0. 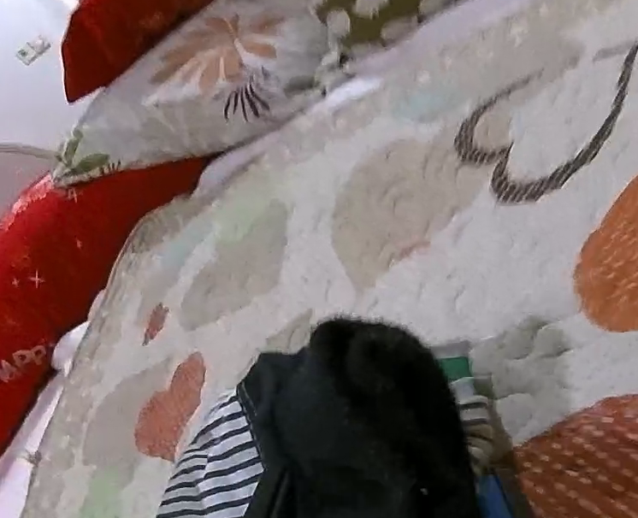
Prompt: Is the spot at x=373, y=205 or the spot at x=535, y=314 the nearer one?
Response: the spot at x=535, y=314

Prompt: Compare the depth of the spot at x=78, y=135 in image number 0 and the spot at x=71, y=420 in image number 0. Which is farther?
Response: the spot at x=78, y=135 in image number 0

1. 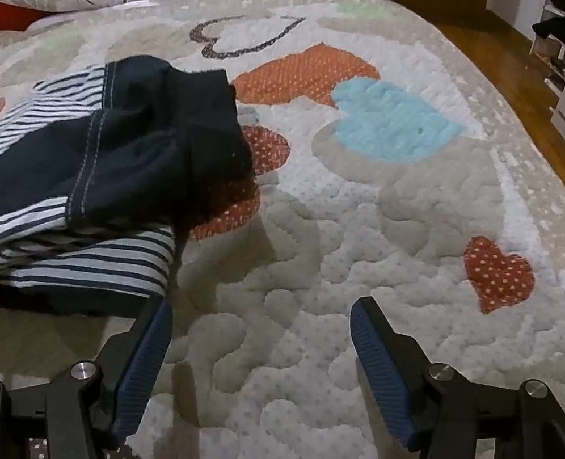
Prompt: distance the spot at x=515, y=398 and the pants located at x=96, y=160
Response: 179 millimetres

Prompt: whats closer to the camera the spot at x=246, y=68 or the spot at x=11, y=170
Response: the spot at x=11, y=170

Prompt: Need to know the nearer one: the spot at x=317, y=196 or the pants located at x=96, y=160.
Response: the pants located at x=96, y=160

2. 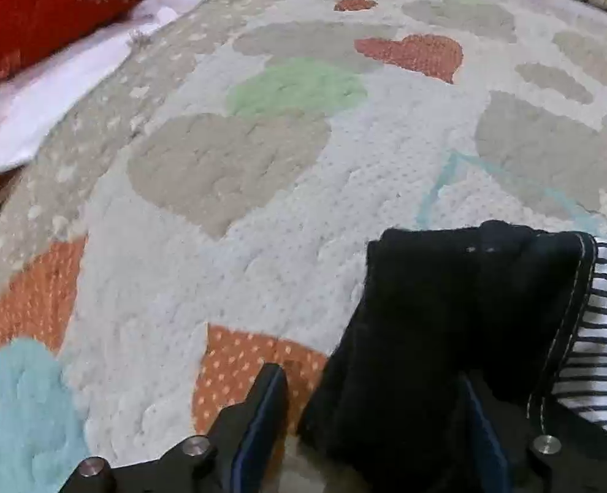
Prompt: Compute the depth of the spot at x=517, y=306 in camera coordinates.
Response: 96 millimetres

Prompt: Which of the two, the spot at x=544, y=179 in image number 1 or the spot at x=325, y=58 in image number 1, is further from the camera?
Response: the spot at x=325, y=58 in image number 1

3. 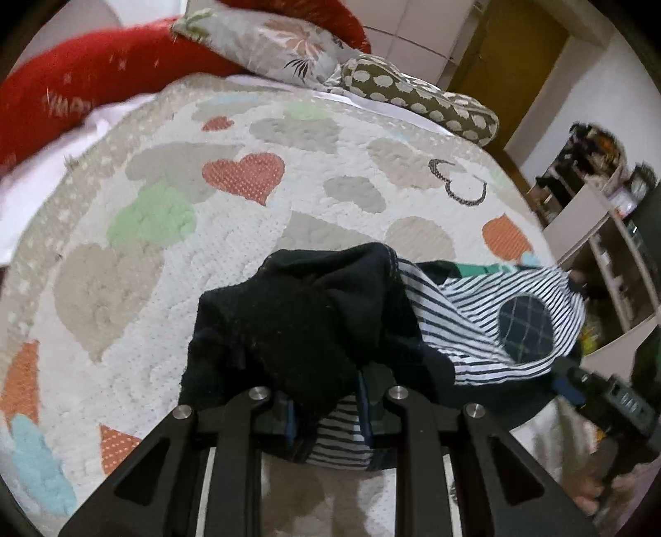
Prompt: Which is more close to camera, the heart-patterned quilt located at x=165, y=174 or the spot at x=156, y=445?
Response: the spot at x=156, y=445

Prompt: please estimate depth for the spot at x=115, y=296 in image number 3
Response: 147 millimetres

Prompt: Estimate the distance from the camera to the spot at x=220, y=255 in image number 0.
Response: 448 millimetres

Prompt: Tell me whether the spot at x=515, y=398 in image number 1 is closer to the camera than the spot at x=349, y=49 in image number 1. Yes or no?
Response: yes

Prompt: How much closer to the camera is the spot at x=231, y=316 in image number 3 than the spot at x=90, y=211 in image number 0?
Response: 614 millimetres

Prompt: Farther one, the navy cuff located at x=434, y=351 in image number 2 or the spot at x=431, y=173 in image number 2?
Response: the spot at x=431, y=173 in image number 2

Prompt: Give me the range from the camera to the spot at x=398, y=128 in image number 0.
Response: 379 millimetres

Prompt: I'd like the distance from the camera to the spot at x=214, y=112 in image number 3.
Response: 305 millimetres

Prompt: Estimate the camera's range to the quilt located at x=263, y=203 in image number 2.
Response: 184 millimetres

